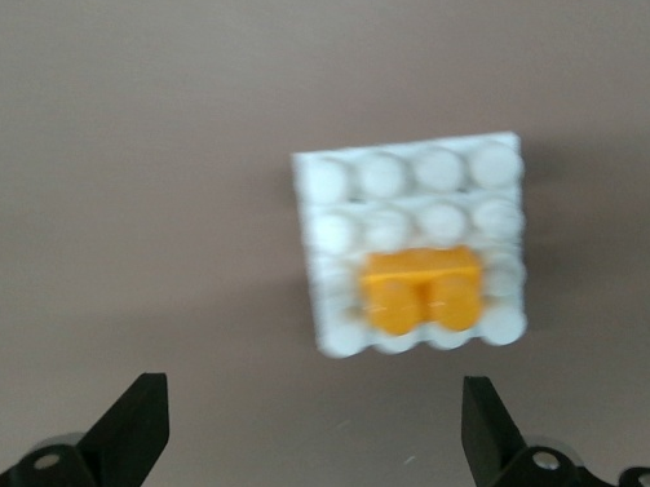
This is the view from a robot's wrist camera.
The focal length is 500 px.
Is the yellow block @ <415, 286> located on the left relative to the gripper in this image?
no
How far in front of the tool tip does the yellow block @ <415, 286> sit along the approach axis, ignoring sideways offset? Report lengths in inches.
approximately 4.4 inches
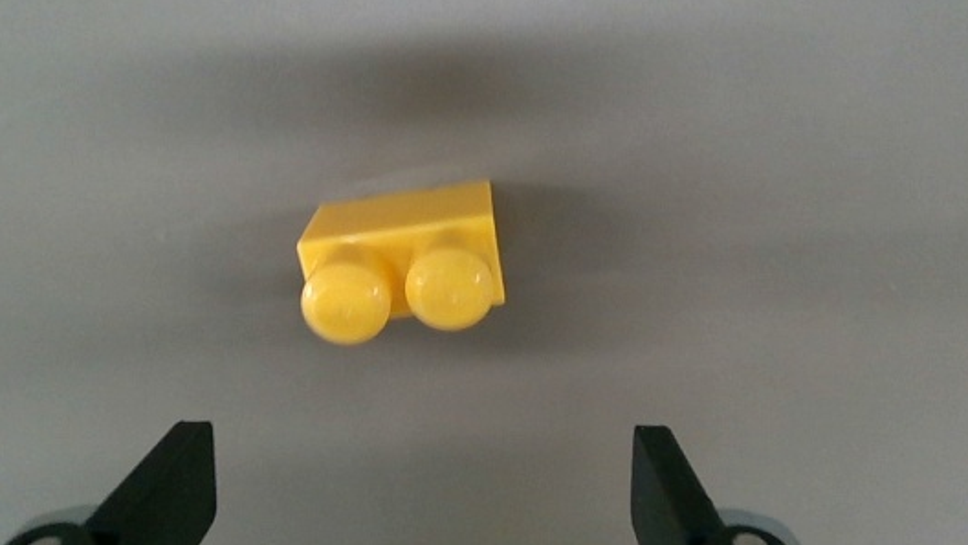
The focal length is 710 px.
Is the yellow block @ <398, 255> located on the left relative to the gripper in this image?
yes
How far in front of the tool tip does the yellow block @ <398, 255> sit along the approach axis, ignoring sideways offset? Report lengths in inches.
approximately 2.7 inches
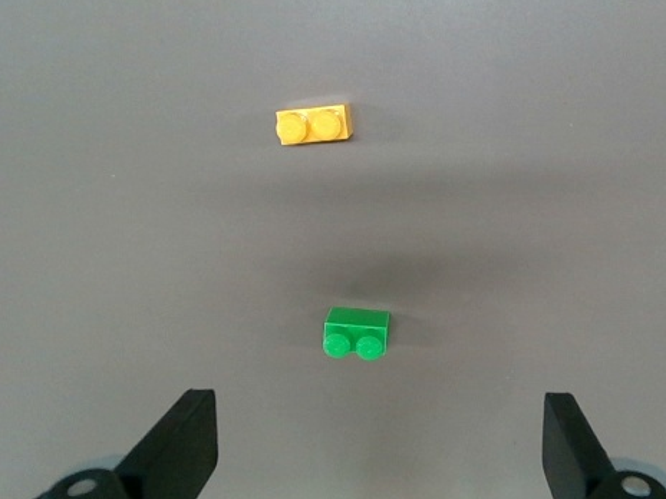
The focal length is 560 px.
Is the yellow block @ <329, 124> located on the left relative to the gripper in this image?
yes
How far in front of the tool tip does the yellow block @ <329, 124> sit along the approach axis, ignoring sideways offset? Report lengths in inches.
approximately 13.9 inches
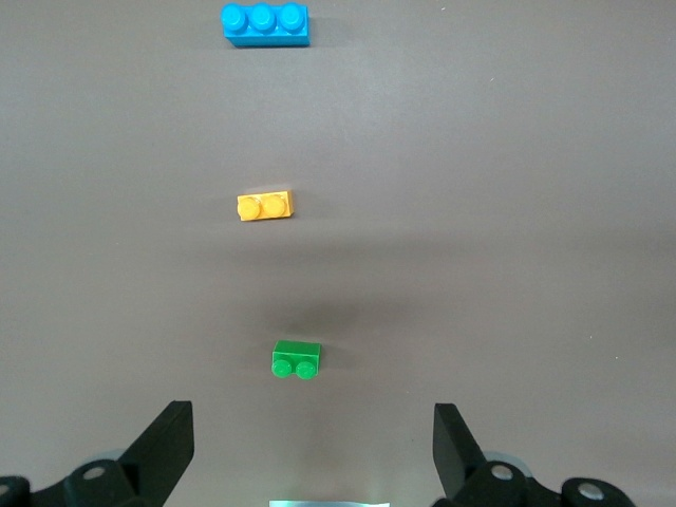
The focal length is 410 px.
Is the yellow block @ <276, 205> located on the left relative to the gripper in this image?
yes
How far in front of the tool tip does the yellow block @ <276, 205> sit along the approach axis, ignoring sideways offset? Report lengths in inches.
approximately 13.9 inches
